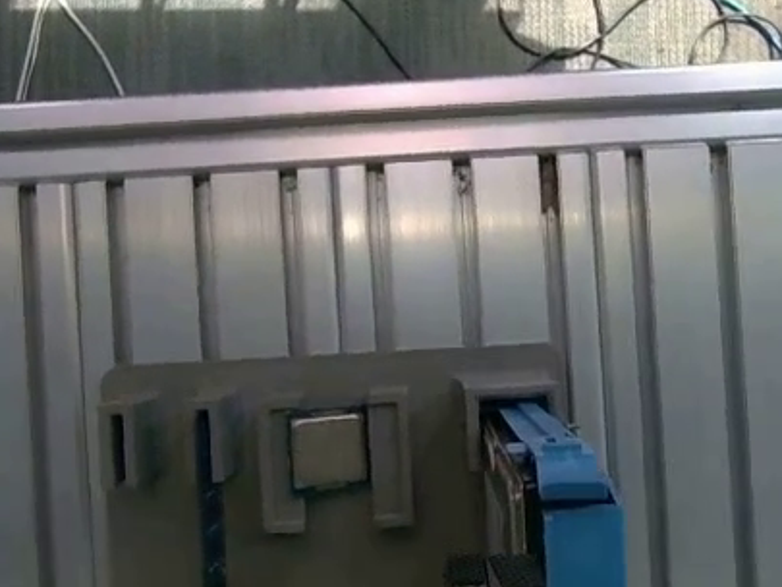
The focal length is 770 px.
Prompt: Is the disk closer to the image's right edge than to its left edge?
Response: Yes

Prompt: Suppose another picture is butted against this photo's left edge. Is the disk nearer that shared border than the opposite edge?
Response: No

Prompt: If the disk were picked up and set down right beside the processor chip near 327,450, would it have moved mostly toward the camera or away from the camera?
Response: Away from the camera

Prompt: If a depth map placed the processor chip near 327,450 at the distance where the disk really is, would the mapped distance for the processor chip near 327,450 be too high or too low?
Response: Too low

